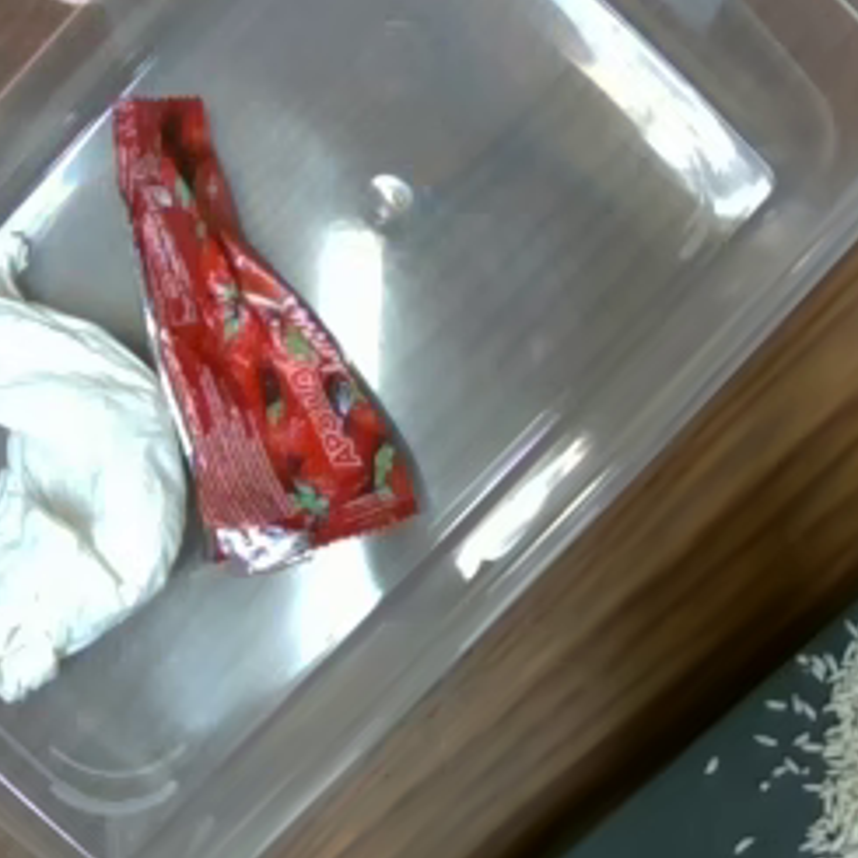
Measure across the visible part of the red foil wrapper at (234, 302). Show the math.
True span ≈ 12.8 cm
Edges: (161, 103), (324, 543)
Span in the image = √((324 − 161)² + (543 − 103)²) = 469 px
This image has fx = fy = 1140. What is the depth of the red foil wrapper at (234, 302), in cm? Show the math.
Distance from the camera = focal length × true span ÷ span in the image = 1140 × 12.8 ÷ 469 = 31.1 cm
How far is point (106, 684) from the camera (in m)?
0.348
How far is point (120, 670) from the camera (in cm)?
34.8
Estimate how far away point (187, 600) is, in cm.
34.5
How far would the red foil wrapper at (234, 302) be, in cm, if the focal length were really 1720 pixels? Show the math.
Distance from the camera = focal length × true span ÷ span in the image = 1720 × 12.8 ÷ 469 = 46.9 cm
